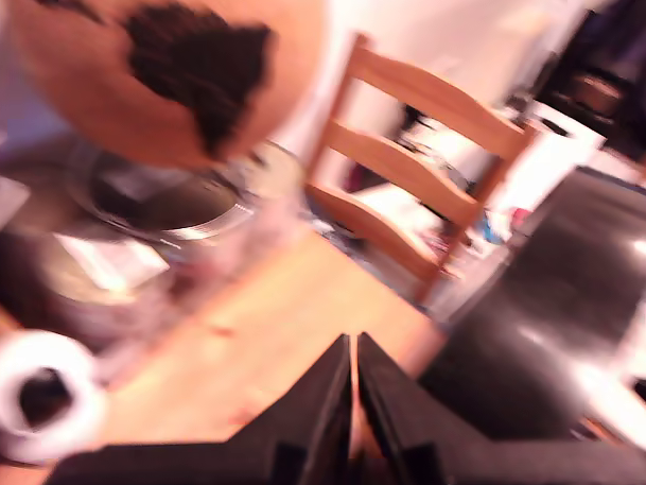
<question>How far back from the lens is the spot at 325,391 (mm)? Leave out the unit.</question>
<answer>97</answer>
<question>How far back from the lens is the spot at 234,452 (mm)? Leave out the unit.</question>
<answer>58</answer>
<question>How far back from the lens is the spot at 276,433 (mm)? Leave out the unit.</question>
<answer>82</answer>
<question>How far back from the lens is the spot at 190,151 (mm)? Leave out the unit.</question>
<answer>416</answer>
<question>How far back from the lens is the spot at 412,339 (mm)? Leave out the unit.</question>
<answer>613</answer>
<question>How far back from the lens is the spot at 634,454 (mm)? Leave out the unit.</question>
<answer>54</answer>
